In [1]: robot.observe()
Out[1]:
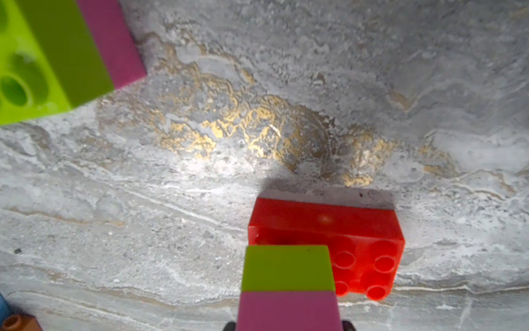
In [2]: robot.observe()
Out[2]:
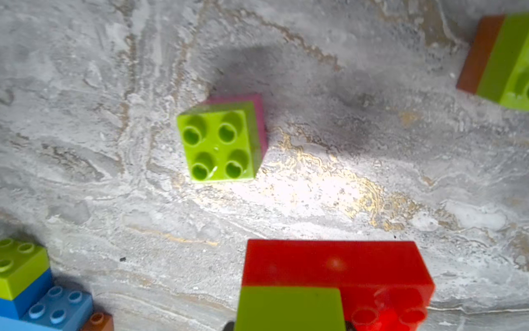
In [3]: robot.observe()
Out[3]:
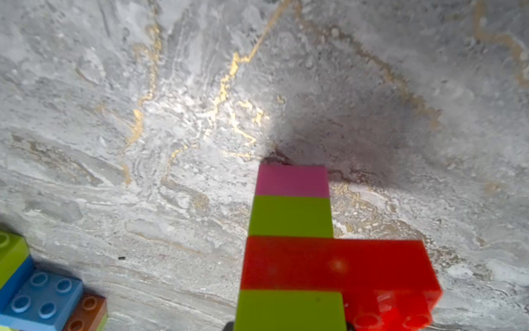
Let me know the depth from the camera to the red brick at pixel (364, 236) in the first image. Around 10.8 centimetres
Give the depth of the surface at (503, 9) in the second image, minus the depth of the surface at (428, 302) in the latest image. 4.7 centimetres
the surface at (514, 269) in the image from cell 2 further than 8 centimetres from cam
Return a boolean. True
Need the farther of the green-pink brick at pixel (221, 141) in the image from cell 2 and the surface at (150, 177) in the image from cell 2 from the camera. The surface at (150, 177) in the image from cell 2
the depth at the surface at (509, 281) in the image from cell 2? Around 17.1 centimetres
